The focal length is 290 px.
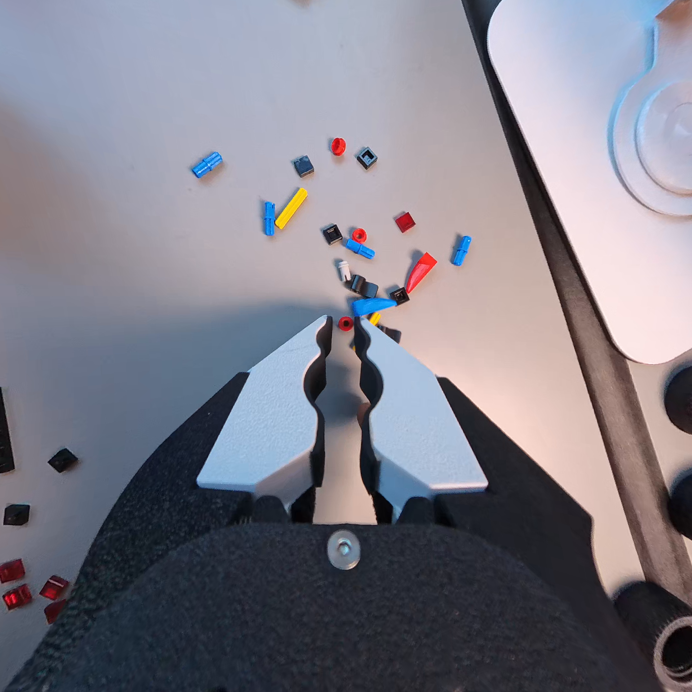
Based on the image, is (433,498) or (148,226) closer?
(433,498)

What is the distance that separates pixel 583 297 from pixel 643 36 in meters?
0.15

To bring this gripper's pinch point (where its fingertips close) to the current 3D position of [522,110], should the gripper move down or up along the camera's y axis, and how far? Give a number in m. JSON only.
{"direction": "up", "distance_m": 0.116}

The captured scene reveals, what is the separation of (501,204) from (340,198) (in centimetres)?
9.2

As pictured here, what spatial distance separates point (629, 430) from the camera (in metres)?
0.18

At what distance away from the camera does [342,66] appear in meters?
0.15

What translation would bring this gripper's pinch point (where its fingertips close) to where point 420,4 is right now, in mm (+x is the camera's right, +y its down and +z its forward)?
(40, -171, 5)

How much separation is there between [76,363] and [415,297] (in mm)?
175

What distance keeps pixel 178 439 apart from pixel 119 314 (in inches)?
4.23

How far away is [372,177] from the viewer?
0.515 feet

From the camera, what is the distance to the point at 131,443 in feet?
0.48

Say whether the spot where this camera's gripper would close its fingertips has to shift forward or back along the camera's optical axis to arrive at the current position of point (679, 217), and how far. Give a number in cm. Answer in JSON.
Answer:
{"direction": "forward", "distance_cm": 2.0}

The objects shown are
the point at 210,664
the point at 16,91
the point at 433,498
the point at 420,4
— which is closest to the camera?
the point at 210,664

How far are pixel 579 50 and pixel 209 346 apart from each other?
0.860ft

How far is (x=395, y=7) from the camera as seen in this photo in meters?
0.16

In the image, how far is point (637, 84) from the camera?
163 millimetres

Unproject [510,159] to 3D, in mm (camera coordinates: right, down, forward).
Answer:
(93, -106, 165)

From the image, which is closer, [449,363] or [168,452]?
[168,452]

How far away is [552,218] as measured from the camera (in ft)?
0.56

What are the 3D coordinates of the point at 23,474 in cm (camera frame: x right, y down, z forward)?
(-15.5, 6.2, 14.0)

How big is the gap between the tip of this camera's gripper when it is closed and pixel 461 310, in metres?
0.07

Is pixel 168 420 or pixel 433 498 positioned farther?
pixel 168 420

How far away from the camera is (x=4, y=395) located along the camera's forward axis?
13.9 cm

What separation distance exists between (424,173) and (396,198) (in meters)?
0.02

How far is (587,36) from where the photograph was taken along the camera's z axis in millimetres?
164

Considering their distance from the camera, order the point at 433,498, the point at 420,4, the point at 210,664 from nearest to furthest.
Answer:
the point at 210,664 → the point at 433,498 → the point at 420,4

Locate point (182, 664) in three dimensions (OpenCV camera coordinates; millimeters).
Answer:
(-22, 42, 38)
